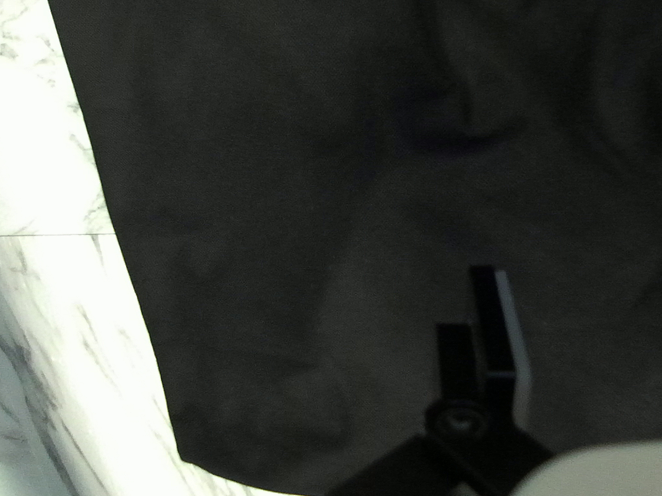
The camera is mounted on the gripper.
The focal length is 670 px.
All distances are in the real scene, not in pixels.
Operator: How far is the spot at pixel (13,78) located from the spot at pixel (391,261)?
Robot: Close to 247 mm.
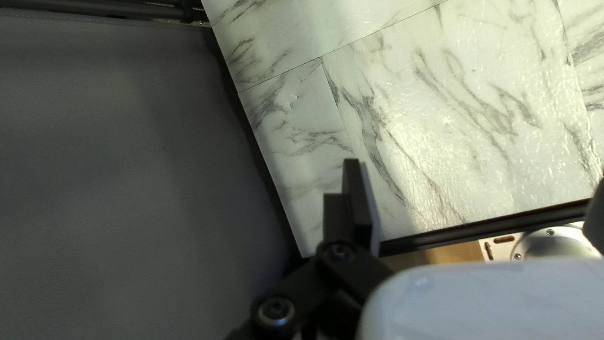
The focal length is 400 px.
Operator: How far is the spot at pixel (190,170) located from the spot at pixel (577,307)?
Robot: Close to 543 mm.
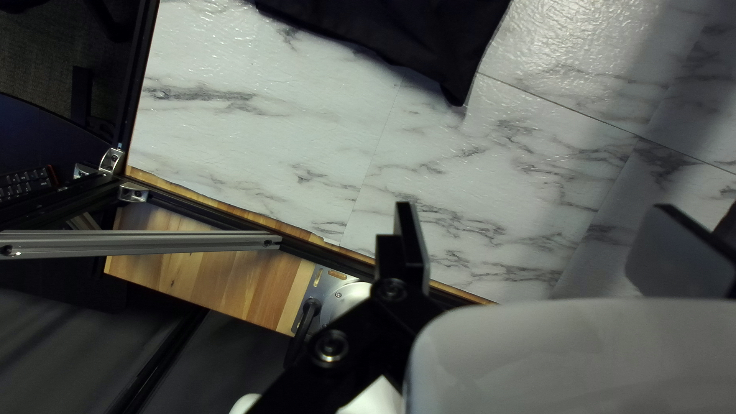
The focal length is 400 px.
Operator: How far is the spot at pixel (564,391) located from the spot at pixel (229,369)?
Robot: Close to 1029 mm.
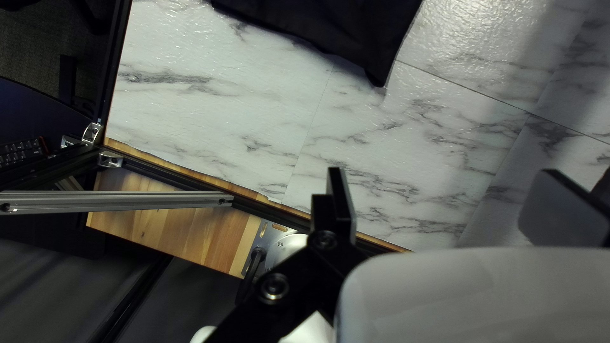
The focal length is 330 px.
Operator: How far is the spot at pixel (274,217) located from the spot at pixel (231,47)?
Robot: Close to 276 mm.
